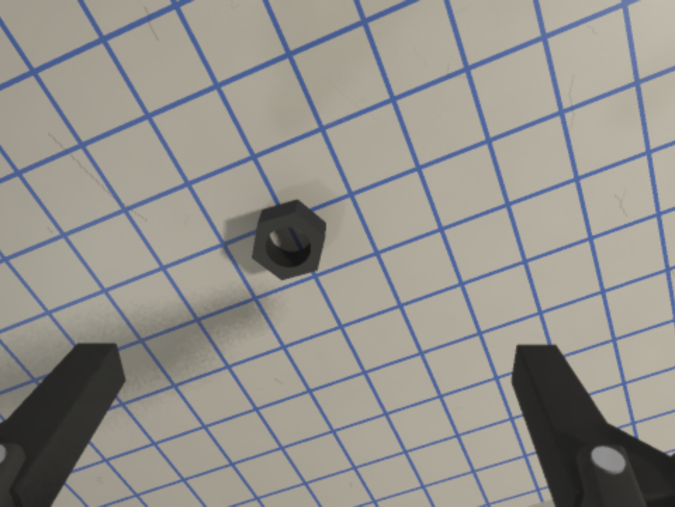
Can you tell how far the nut at (280, 257) is from the camera?
[A] 0.11 m
[B] 0.25 m
[C] 0.16 m
-> [C]
nearer the camera? pixel (305, 52) or pixel (641, 409)
[A] pixel (641, 409)
[B] pixel (305, 52)
-> [B]
How far away from the viewer does pixel (193, 288) sit?
[A] 0.18 m
[B] 0.27 m
-> [A]
Pixel (197, 399) is it farther from camera than pixel (130, 241)?
[A] No
[B] Yes
-> [B]
What's the z-distance of pixel (280, 462) from the camera?
[A] 0.14 m
[B] 0.21 m
-> [B]
distance from camera to pixel (414, 176)?
[A] 0.30 m
[B] 0.16 m
-> [B]
Compute the norm of the vector from the nut at (280, 257) to pixel (130, 241).
[A] 0.02 m
[B] 0.03 m
[C] 0.05 m
-> [C]
